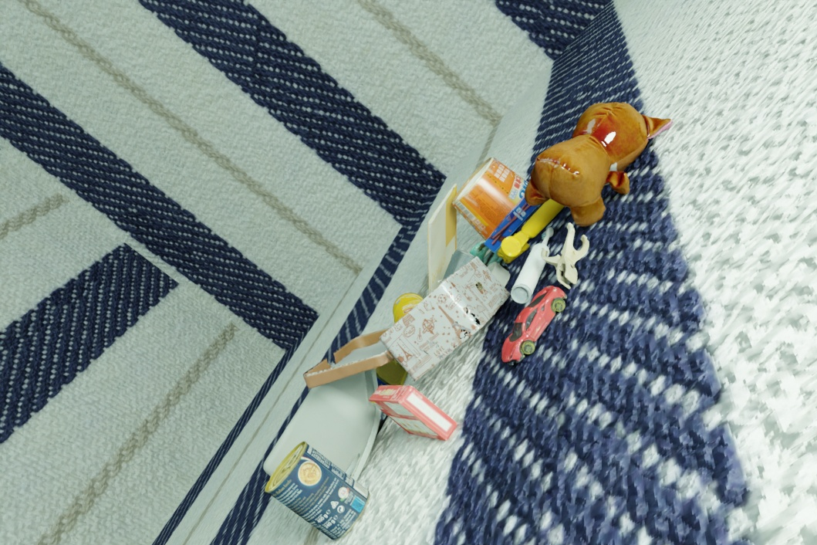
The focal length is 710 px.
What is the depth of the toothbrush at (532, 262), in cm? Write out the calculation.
Edge pixels: (549, 226), (517, 303)
Actual size across the view ≈ 11.4 cm
Apparent size = sqrt((549 - 517)^2 + (303 - 226)^2) = 83 px
Depth = focal length * actual size / apparent size = 710 * 11.4 / 83 = 97.5 cm
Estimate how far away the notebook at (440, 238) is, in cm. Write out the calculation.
Edge pixels: (456, 185), (428, 291)
Actual size across the view ≈ 21.8 cm
Apparent size = sqrt((456 - 428)^2 + (291 - 185)^2) = 110 px
Depth = focal length * actual size / apparent size = 710 * 21.8 / 110 = 140.7 cm
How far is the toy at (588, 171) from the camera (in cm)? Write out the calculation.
Edge pixels: (641, 113), (574, 222)
Actual size across the view ≈ 17.3 cm
Apparent size = sqrt((641 - 574)^2 + (222 - 113)^2) = 128 px
Depth = focal length * actual size / apparent size = 710 * 17.3 / 128 = 96.0 cm
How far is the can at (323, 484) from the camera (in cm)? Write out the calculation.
Edge pixels: (281, 461), (358, 517)
Actual size across the view ≈ 12.1 cm
Apparent size = sqrt((358 - 281)^2 + (517 - 461)^2) = 95 px
Depth = focal length * actual size / apparent size = 710 * 12.1 / 95 = 90.4 cm
